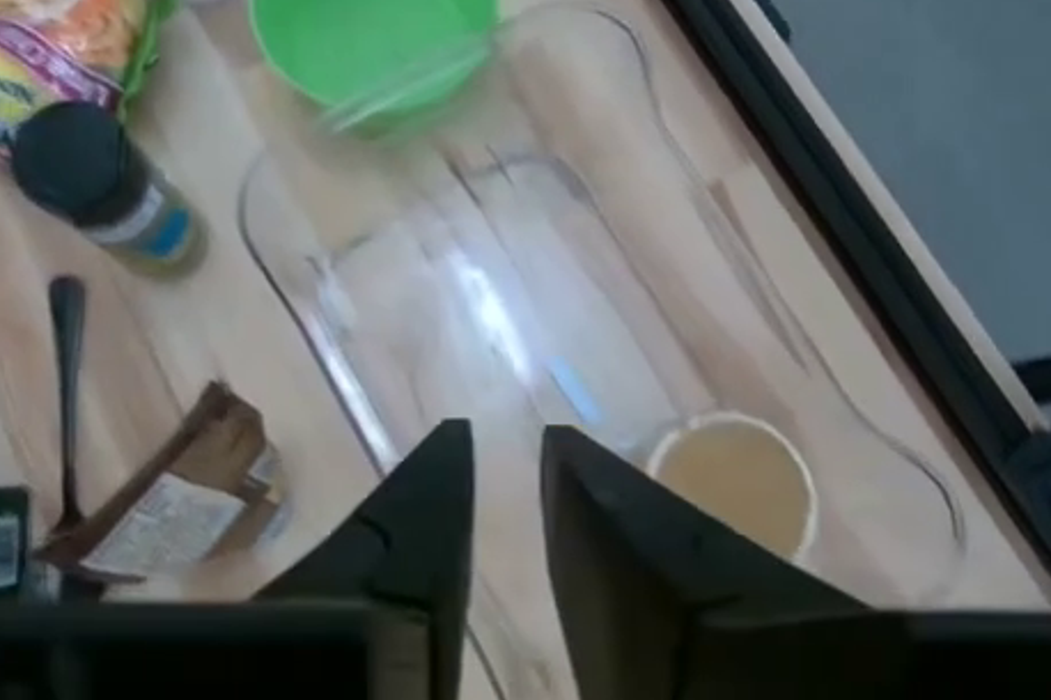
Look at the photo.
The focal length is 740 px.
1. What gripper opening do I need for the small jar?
4 cm
